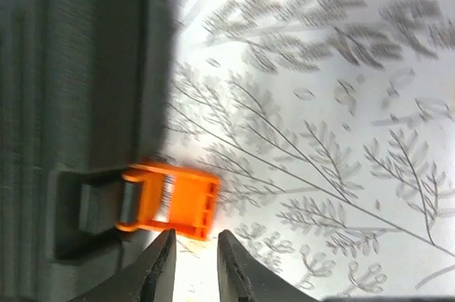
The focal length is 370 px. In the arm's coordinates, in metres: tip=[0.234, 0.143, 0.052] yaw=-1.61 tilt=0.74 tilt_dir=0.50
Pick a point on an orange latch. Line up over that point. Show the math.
Orange latch: at (195, 186)
Where the gripper would land: (238, 206)
Error right in the picture: about -0.019 m
Error up in the picture: about 0.010 m
Picture right, in the arm's axes = (cos(yaw), sin(yaw)) = (cos(-1.61), sin(-1.61)) = (-0.039, -0.999)
Picture up, in the arm's axes = (-sin(yaw), cos(yaw)) = (0.999, -0.039)
Move = error right * picture right + error up * picture up = -0.019 * (-0.039, -0.999) + 0.010 * (0.999, -0.039) = (0.011, 0.019) m
Target = tip + move = (0.234, 0.143) + (0.011, 0.019) = (0.245, 0.162) m
Length of the move = sqrt(0.011^2 + 0.019^2) = 0.022 m
Lined up already (within 0.02 m)? 0.022 >= 0.02, so no
